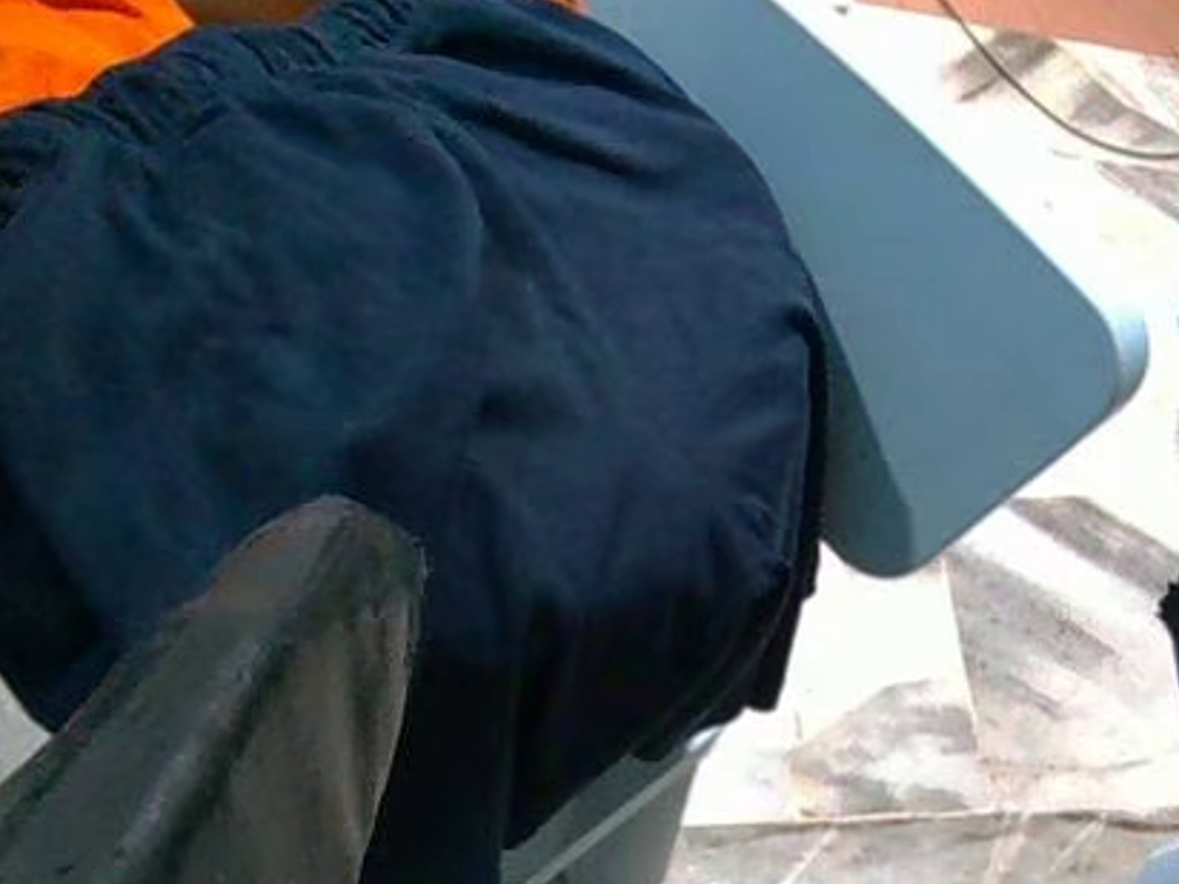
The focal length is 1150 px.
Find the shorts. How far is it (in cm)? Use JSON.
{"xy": [399, 350], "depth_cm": 34.4}
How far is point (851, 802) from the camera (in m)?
1.020
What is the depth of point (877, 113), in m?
0.476
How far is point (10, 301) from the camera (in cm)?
29.6
